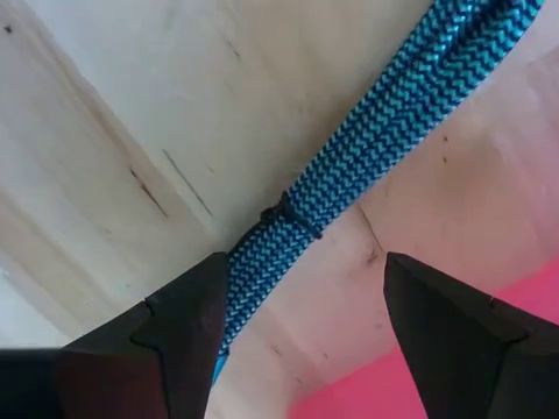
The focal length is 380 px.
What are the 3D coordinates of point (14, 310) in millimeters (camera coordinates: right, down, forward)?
(-95, 36, 134)

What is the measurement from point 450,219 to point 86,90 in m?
0.117

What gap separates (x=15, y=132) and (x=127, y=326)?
0.082 meters

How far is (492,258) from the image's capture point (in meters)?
0.127

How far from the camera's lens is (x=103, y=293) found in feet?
0.432

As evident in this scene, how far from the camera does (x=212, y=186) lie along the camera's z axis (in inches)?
4.63

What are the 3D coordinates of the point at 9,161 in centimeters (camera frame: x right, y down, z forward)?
(-8.2, -1.5, 11.4)

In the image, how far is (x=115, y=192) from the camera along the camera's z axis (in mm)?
118

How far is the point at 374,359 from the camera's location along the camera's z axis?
0.143 m

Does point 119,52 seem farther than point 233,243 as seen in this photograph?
No

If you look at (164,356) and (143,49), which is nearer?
(164,356)

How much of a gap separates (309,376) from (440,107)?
0.108 metres

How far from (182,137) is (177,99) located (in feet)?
0.036

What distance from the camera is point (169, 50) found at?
0.337 ft

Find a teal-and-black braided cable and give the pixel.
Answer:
[373, 129]

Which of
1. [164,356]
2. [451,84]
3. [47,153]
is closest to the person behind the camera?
[164,356]

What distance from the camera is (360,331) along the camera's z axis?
138mm

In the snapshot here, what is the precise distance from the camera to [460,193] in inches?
4.67
